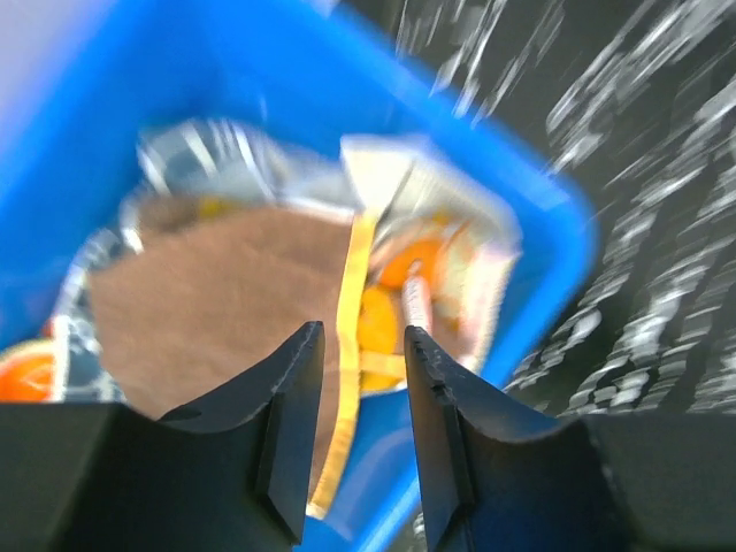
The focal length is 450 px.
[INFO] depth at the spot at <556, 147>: 14.8 inches.
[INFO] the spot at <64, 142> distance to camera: 9.9 inches.
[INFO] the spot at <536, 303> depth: 10.2 inches.
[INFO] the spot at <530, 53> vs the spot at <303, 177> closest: The spot at <303, 177>.
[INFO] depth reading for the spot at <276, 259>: 11.6 inches.
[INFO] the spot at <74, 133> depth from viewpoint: 10.0 inches.
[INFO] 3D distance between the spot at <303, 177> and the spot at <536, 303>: 6.9 inches.
